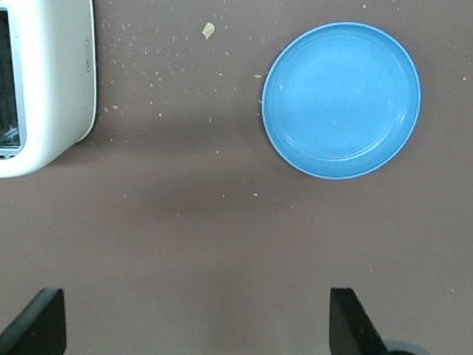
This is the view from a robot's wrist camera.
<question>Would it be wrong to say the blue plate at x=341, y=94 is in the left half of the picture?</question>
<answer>yes</answer>
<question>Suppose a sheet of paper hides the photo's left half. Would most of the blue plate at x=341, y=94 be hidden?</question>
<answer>no</answer>
